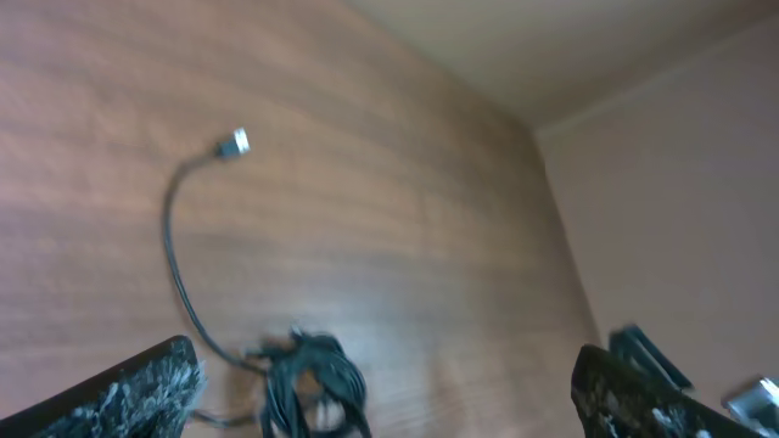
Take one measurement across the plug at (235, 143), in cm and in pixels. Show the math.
True size ≈ 2.7 cm
Edges: (217, 151), (246, 139)
Apparent size = √((246 − 217)² + (151 − 139)²) = 31 px
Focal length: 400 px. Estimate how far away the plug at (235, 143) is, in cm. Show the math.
Distance = focal length × true size ÷ apparent size = 400 × 2.7 ÷ 31 = 34.8 cm
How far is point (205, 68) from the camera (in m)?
0.359
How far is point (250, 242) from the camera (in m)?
0.333
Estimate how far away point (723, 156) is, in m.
0.773
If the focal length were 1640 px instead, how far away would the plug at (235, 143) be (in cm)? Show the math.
Distance = focal length × true size ÷ apparent size = 1640 × 2.7 ÷ 31 = 142.8 cm
